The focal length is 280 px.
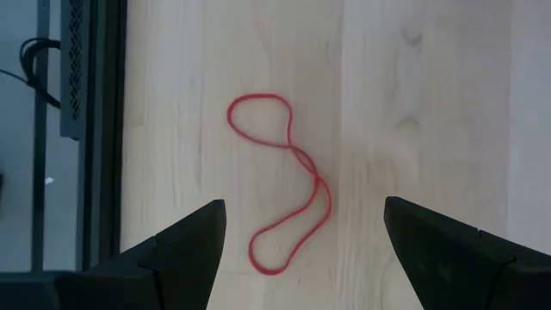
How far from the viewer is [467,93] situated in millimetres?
158

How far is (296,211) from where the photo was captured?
6.98 inches

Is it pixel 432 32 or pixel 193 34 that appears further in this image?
pixel 193 34

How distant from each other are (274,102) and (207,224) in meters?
0.11

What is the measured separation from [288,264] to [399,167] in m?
0.09

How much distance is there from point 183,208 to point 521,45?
22.6 cm

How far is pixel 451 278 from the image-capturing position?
7.1cm

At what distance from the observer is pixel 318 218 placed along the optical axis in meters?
0.17

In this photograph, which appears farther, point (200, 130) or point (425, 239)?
point (200, 130)

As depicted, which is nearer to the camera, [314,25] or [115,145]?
[314,25]

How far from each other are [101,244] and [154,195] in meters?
0.05

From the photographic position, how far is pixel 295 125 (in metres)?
0.18

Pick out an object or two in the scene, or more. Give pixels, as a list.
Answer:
- red rubber band [318, 179]

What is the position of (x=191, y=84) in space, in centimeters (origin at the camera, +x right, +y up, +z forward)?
(-6.0, 5.1, 19.2)

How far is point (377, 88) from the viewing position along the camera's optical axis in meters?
0.17

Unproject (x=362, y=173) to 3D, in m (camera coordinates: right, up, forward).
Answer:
(0.051, -0.009, 0.170)

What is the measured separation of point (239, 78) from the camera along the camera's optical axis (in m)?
0.18

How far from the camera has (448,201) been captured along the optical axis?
0.524 feet
